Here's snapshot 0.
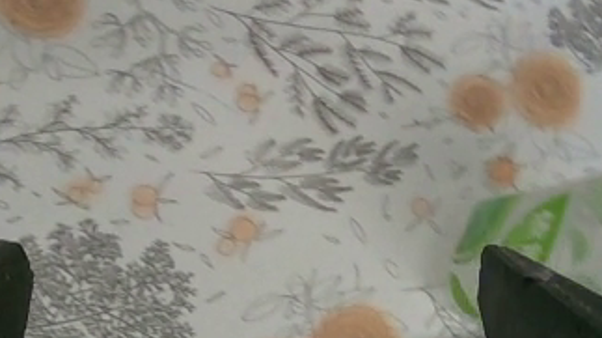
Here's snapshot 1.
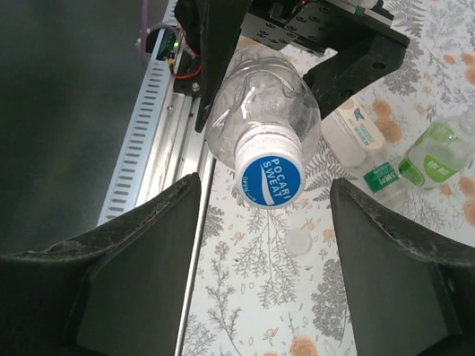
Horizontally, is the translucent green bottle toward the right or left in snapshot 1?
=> right
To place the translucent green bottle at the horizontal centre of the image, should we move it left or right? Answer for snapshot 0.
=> left
